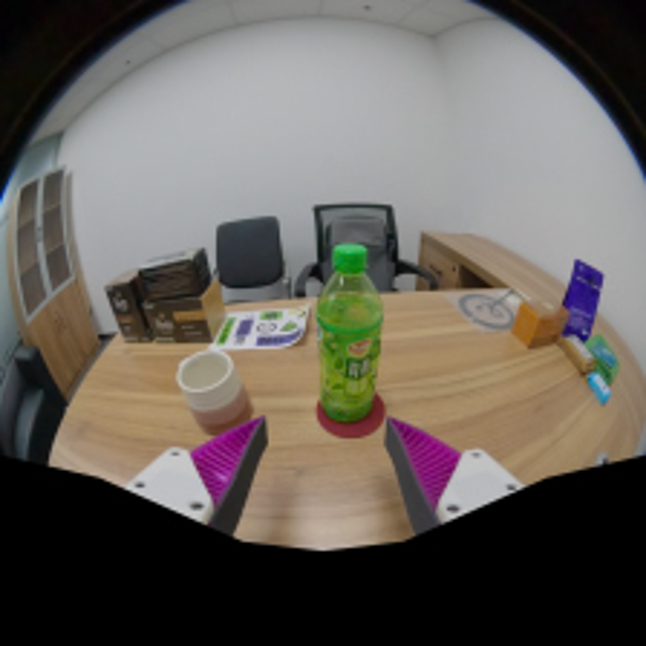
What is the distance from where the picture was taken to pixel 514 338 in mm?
411

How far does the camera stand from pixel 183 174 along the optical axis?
1249 millimetres

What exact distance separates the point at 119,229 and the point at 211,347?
1836mm

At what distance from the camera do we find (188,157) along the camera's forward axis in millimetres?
1191

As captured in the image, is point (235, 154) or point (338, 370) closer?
point (338, 370)

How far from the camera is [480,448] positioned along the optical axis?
0.764 feet

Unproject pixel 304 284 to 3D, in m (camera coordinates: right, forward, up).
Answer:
(-0.086, 1.053, 0.158)

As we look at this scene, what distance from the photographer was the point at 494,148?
2.944 feet

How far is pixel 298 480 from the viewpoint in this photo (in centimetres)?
22.8

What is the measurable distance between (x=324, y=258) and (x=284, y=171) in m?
0.676

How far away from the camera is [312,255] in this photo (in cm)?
161.5

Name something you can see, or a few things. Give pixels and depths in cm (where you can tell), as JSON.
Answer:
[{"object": "purple box", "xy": [583, 292]}, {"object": "red coaster", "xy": [356, 428], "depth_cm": 28.3}, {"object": "pale cup", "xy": [214, 382]}, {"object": "green bottle", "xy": [350, 341], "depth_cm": 22.1}, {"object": "magazine", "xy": [260, 327], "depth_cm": 49.2}, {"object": "light wooden table", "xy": [491, 361], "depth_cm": 36.3}]

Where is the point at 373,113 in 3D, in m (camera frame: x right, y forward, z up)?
(0.308, 1.149, 1.311)

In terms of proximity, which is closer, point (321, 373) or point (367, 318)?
point (367, 318)

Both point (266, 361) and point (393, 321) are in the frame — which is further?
point (393, 321)

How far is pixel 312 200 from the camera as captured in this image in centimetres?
144.0

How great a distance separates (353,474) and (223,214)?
1.625m

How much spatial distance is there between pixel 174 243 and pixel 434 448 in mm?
1885
